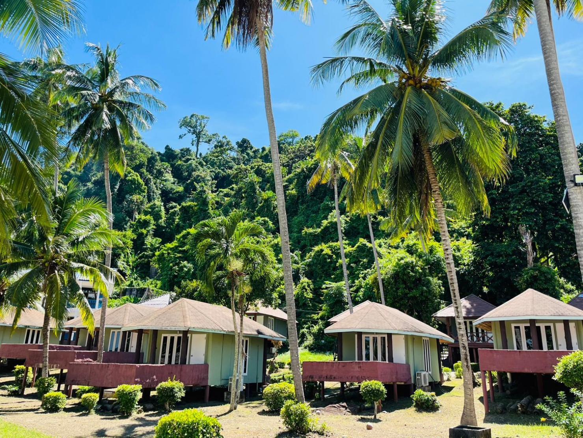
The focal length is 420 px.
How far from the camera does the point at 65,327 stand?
2944 cm

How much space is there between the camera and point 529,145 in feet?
105

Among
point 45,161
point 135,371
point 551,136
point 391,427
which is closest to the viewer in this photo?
point 45,161

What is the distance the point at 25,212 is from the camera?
19.7m

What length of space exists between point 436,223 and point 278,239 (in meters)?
29.9

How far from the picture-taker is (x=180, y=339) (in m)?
22.8

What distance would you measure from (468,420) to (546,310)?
920 cm

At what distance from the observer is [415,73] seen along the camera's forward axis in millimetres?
14859

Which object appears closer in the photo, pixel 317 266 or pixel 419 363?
pixel 419 363

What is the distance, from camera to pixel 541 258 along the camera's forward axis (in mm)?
33062

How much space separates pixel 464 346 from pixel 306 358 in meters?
24.5

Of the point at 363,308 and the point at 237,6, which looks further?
the point at 363,308

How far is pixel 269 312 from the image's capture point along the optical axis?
36.7m

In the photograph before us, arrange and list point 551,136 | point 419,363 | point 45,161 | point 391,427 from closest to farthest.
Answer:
point 45,161 → point 391,427 → point 419,363 → point 551,136

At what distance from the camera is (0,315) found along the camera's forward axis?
71.4 feet

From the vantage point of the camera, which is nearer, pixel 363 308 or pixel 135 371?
pixel 135 371

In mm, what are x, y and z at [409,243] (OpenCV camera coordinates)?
(10690, 2245, 37812)

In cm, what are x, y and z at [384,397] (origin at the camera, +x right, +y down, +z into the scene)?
(394, 753, 1772)

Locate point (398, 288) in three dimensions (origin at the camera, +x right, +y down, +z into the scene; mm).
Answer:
(7961, 5200, 31172)

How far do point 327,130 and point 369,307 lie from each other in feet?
40.9

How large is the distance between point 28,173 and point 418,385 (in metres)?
20.8

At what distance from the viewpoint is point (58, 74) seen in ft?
72.6

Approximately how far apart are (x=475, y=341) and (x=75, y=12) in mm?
29788
